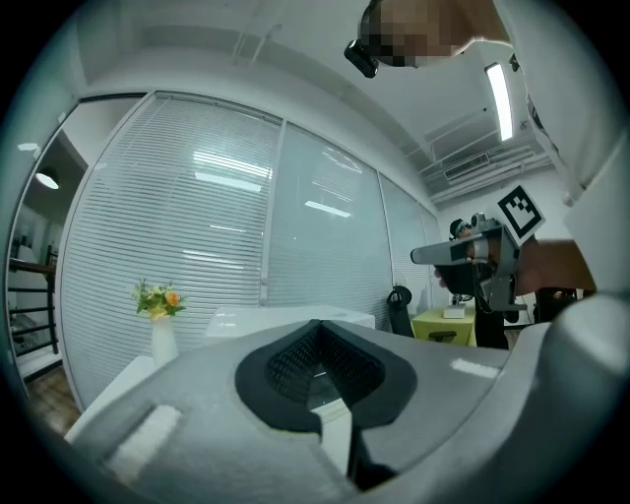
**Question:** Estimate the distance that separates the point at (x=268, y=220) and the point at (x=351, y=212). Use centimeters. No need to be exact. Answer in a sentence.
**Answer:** The point at (x=268, y=220) and the point at (x=351, y=212) sit about 64 centimeters from each other.

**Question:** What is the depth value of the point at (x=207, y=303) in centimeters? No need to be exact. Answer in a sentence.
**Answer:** The point at (x=207, y=303) appears at a camera distance of 53 centimeters.

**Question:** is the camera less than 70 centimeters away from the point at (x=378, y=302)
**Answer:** no

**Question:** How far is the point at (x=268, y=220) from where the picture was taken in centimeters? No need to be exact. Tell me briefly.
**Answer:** The scene depth at the point at (x=268, y=220) is 73 centimeters.

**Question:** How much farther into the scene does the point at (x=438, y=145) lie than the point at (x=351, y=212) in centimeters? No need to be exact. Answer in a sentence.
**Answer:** In this image, the point at (x=438, y=145) is behind the point at (x=351, y=212) by roughly 67 centimeters.

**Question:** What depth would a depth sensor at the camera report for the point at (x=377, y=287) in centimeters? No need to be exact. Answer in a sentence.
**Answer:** The point at (x=377, y=287) lies at roughly 109 centimeters from the camera.

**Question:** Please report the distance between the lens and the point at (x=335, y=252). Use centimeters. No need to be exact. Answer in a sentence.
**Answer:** The point at (x=335, y=252) has a depth from the camera of 93 centimeters.

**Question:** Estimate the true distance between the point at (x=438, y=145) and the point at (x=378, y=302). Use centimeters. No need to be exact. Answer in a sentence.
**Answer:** In the real scene, the point at (x=438, y=145) and the point at (x=378, y=302) are separated by 278 centimeters, point to point.

